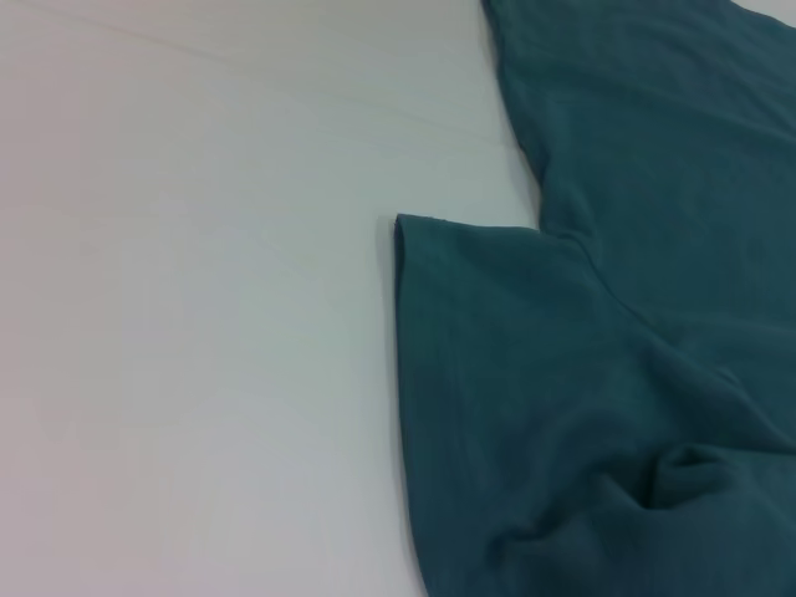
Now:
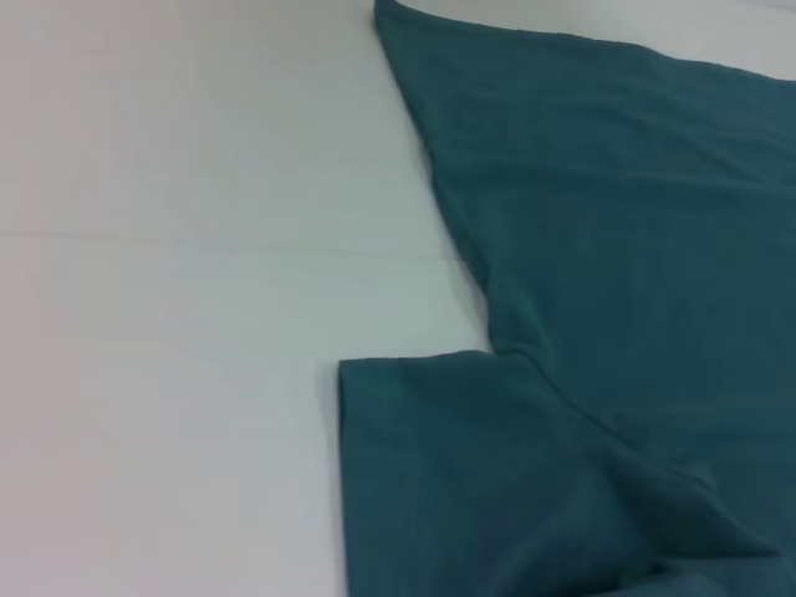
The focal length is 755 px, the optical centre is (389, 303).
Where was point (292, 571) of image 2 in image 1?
[344, 387]
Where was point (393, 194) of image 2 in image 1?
[459, 73]
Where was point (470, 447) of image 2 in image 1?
[518, 314]
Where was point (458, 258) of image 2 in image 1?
[517, 145]
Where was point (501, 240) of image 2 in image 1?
[562, 137]
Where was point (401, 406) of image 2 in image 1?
[455, 265]
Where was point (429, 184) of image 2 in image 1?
[495, 71]
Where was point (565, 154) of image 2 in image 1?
[629, 71]
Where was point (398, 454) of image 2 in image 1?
[450, 307]
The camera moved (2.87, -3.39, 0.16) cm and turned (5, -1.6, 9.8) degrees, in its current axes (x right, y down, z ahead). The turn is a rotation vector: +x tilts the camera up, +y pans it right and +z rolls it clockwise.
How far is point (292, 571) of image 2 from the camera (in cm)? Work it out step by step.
Same point in image 1: (344, 387)
Lens distortion: small
Without the rotation = (344, 387) rotated by (-5, 1.6, -9.8) degrees = (385, 459)
Parallax in y = 459 - 571 = -112 px
Pixels from centre = 459 - 303 = 156 px
Depth = (focal length * move down - pixels from centre * move ahead) / parallax = (755 * (-3.39) - 156 * 0.16) / (-112) = (-2559.45 - 24.96) / (-112) = -2584.41 / (-112) = 23.1 cm
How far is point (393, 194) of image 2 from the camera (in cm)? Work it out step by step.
Same point in image 1: (459, 73)
Lens distortion: small
Without the rotation = (459, 73) rotated by (-5, 1.6, -9.8) degrees = (445, 133)
Parallax in y = 133 - 194 = -61 px
Pixels from centre = 133 - 303 = -170 px
Depth = (focal length * move down - pixels from centre * move ahead) / parallax = (755 * (-3.39) - (-170) * 0.16) / (-61) = (-2559.45 - (-27.2)) / (-61) = -2532.25 / (-61) = 41.5 cm
